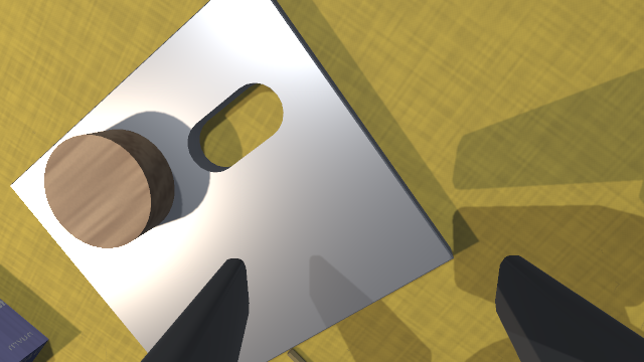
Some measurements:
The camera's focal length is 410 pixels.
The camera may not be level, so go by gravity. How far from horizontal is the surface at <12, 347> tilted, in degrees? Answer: 90
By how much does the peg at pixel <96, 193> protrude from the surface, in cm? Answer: 1.6
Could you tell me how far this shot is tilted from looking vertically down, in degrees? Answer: 17
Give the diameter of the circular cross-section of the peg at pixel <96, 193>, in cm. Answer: 4.1
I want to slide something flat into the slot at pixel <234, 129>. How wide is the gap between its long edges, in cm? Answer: 2.0
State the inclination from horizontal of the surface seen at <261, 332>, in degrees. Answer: 0
